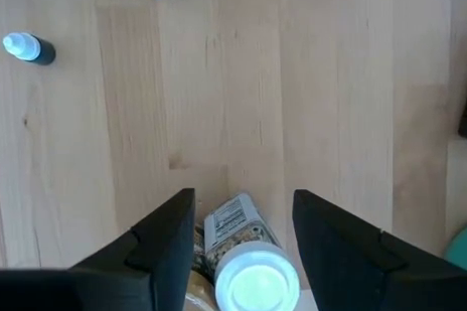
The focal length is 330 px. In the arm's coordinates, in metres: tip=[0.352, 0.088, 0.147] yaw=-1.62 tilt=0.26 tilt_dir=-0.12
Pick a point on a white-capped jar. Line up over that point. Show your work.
White-capped jar: at (249, 272)
Going straight down, the gripper lands at: (226, 151)
Error right in the image ~ 0.008 m
Error up in the image ~ -0.051 m
Image right, in the arm's axes = (cos(yaw), sin(yaw)) = (cos(-1.62), sin(-1.62)) = (-0.049, -0.999)
Image up, in the arm's axes = (-sin(yaw), cos(yaw)) = (0.999, -0.049)
Move = error right * image right + error up * image up = 0.008 * (-0.049, -0.999) + (-0.051) * (0.999, -0.049) = (-0.051, -0.005) m
Goal = tip + move = (0.352, 0.088) + (-0.051, -0.005) = (0.301, 0.083) m
Distance to move = sqrt((-0.051)**2 + (-0.005)**2) = 0.051 m
Lined up before the move (within 0.02 m)? 0.051 >= 0.02, so no
